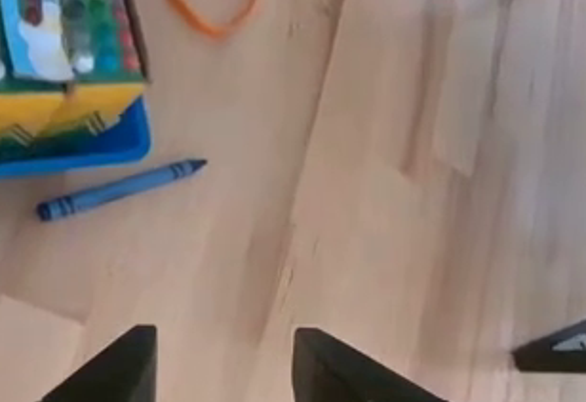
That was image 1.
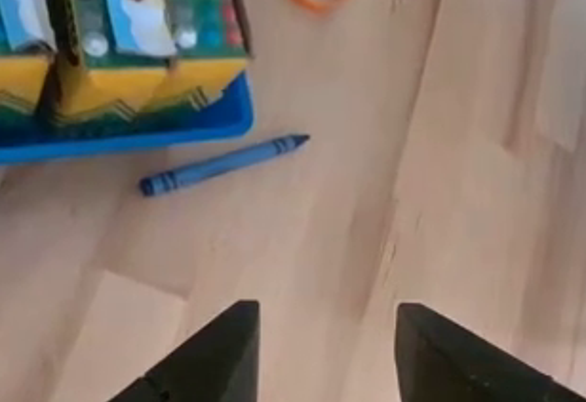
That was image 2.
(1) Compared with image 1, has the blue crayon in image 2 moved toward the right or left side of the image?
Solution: right
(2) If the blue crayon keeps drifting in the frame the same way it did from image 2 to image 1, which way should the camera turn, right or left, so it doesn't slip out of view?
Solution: left
